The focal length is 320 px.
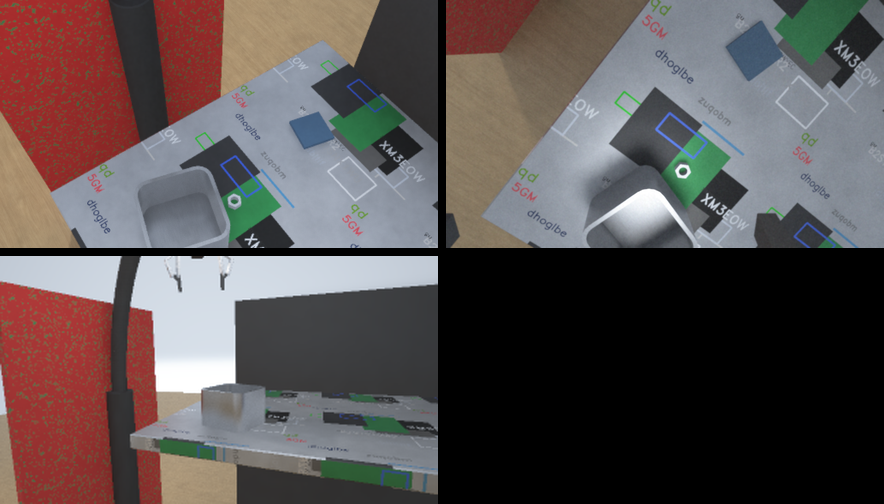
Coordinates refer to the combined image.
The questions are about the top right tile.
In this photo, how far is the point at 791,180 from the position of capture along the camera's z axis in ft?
1.549

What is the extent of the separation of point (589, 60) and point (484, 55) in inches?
14.98

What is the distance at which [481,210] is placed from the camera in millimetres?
1312

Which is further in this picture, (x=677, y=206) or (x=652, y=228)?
(x=652, y=228)

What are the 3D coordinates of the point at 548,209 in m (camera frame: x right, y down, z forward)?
(-0.162, 0.119, 0.440)

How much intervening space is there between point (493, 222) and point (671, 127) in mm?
278

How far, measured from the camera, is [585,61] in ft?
3.996

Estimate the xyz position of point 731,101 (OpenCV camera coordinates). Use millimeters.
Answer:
(91, -30, 433)

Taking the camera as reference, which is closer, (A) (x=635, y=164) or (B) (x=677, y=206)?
(B) (x=677, y=206)

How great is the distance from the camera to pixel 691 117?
1.418ft

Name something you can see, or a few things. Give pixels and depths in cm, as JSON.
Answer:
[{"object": "bin", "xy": [638, 215], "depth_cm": 45.5}, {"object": "nut", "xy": [684, 173], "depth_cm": 44.5}, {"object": "tile", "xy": [754, 51], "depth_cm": 41.3}]

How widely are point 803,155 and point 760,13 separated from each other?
0.694 feet

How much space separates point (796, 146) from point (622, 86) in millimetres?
265

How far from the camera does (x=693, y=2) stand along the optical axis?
397 mm

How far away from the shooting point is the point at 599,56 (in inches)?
48.02

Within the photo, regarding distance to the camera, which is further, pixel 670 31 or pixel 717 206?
pixel 717 206

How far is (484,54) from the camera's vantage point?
3.849ft

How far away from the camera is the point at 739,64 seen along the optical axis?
41.5 cm
